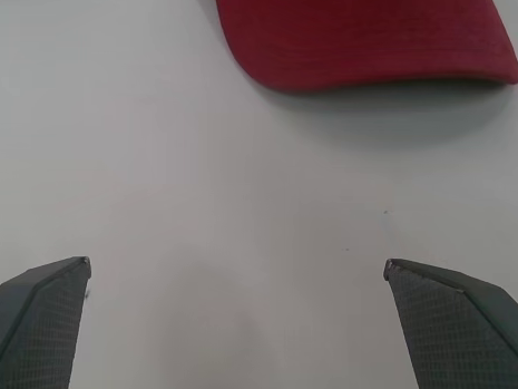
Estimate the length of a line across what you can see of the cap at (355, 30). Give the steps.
True size: about 14.9 cm
Opposite edges: (224, 30), (505, 30)
Apparent size = 505 - 224 = 281 px
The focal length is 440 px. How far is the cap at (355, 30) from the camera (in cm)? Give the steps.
Depth = focal length * true size / apparent size = 440 * 14.9 / 281 = 23.3 cm
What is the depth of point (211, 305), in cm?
15.1
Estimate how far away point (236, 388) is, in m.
0.135
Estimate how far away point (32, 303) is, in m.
0.069
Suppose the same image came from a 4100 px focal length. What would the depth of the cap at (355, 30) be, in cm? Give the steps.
Depth = focal length * true size / apparent size = 4100 * 14.9 / 281 = 217.4 cm
